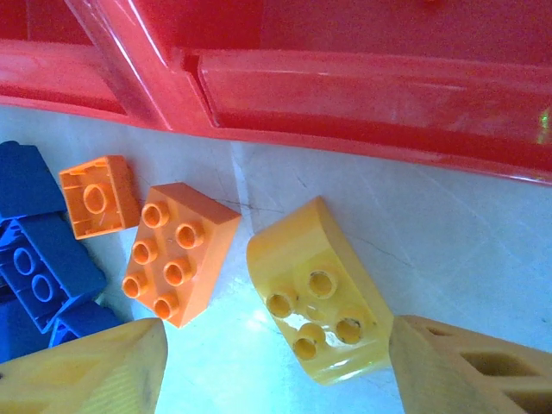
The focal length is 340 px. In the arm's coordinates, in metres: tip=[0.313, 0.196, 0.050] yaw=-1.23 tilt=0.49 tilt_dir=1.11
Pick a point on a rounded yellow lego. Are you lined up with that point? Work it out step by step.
Rounded yellow lego: at (315, 293)
Spot straight below the gripper: (295, 311)
Error right in the picture ≈ 0.007 m
Error up in the picture ≈ 0.007 m
Picture right, in the arm's axes = (cos(yaw), sin(yaw)) = (cos(-1.23), sin(-1.23)) = (0.334, -0.942)
Picture up, in the arm's axes = (-sin(yaw), cos(yaw)) = (0.942, 0.334)
Move = error right * picture right + error up * picture up = 0.007 * (0.334, -0.942) + 0.007 * (0.942, 0.334) = (0.009, -0.004) m
Goal = tip + move = (0.313, 0.196) + (0.009, -0.004) = (0.322, 0.192) m
Length of the move = sqrt(0.009^2 + (-0.004)^2) = 0.010 m
Lined up (within 0.02 m)? 0.010 < 0.02, so yes
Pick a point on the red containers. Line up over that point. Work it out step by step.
Red containers: at (362, 95)
Spot straight below the gripper: (295, 311)
Error right in the picture ≈ 0.023 m
Error up in the picture ≈ 0.061 m
Picture right, in the arm's axes = (cos(yaw), sin(yaw)) = (cos(-1.23), sin(-1.23)) = (0.334, -0.942)
Picture up, in the arm's axes = (-sin(yaw), cos(yaw)) = (0.942, 0.334)
Move = error right * picture right + error up * picture up = 0.023 * (0.334, -0.942) + 0.061 * (0.942, 0.334) = (0.065, -0.001) m
Goal = tip + move = (0.313, 0.196) + (0.065, -0.001) = (0.378, 0.195) m
Length of the move = sqrt(0.065^2 + (-0.001)^2) = 0.065 m
Lined up to begin with (within 0.02 m)? 0.065 >= 0.02, so no
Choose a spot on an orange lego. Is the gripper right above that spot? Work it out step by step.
Orange lego: at (177, 250)
Spot straight below the gripper: (295, 311)
Error right in the picture ≈ -0.047 m
Error up in the picture ≈ 0.015 m
Picture right, in the arm's axes = (cos(yaw), sin(yaw)) = (cos(-1.23), sin(-1.23)) = (0.334, -0.942)
Picture up, in the arm's axes = (-sin(yaw), cos(yaw)) = (0.942, 0.334)
Move = error right * picture right + error up * picture up = -0.047 * (0.334, -0.942) + 0.015 * (0.942, 0.334) = (-0.002, 0.049) m
Goal = tip + move = (0.313, 0.196) + (-0.002, 0.049) = (0.311, 0.245) m
Length of the move = sqrt((-0.002)^2 + 0.049^2) = 0.049 m
Lined up (within 0.02 m)? 0.049 >= 0.02, so no
